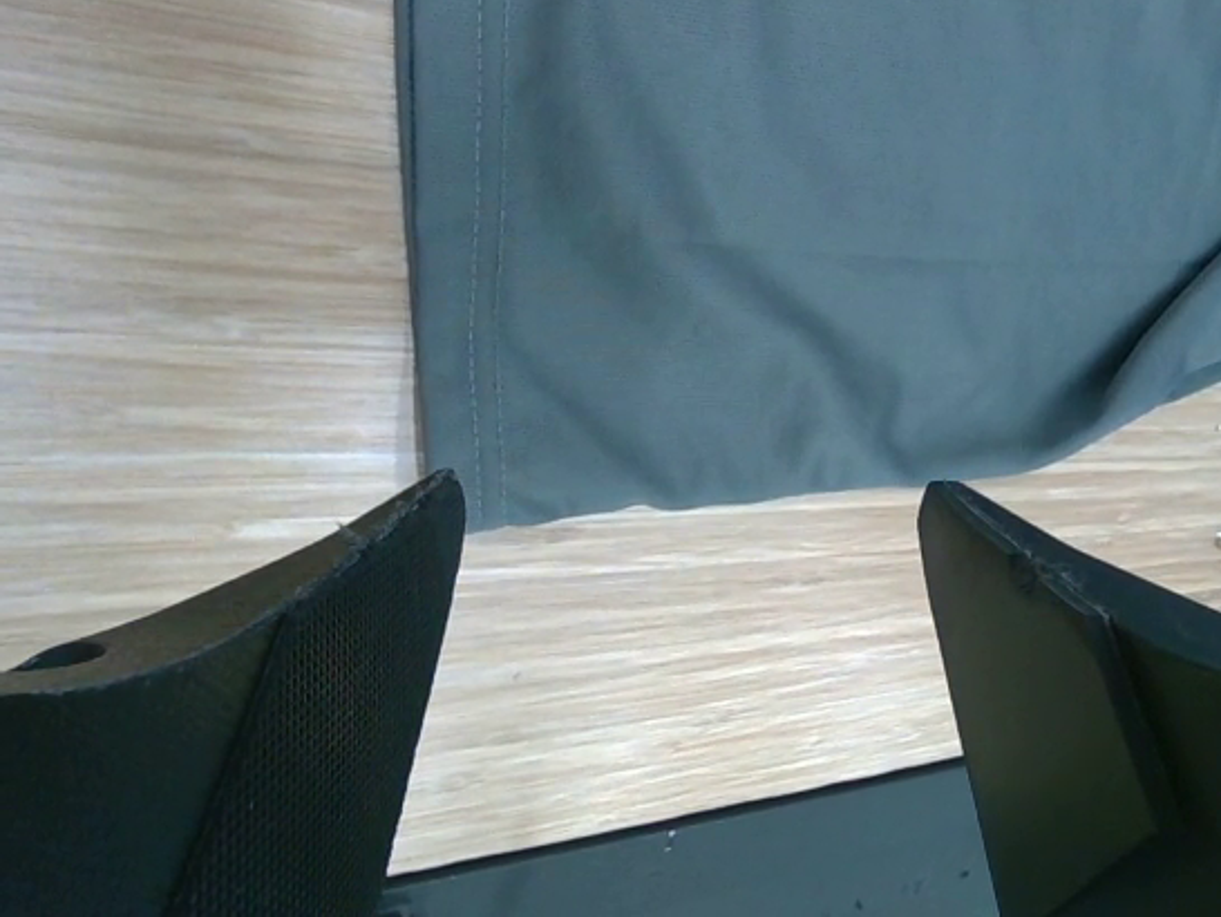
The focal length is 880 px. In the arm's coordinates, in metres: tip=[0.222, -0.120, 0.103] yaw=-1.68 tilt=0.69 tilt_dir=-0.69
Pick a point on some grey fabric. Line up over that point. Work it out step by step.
Grey fabric: at (837, 166)
Spot straight below the gripper: (554, 354)
Gap right in the image ~ 0.082 m
Gap up in the image ~ 0.046 m
Image right, in the arm's axes = (cos(yaw), sin(yaw)) = (cos(-1.68), sin(-1.68)) = (-0.109, -0.994)
Image up, in the arm's axes = (-sin(yaw), cos(yaw)) = (0.994, -0.109)
Move = gap right * image right + gap up * image up = 0.082 * (-0.109, -0.994) + 0.046 * (0.994, -0.109) = (0.037, -0.087) m
Target = tip + move = (0.222, -0.120) + (0.037, -0.087) = (0.259, -0.207) m
Distance to move = sqrt(0.037**2 + (-0.087)**2) = 0.095 m
Lined up before the move (within 0.02 m)? 0.095 >= 0.02, so no
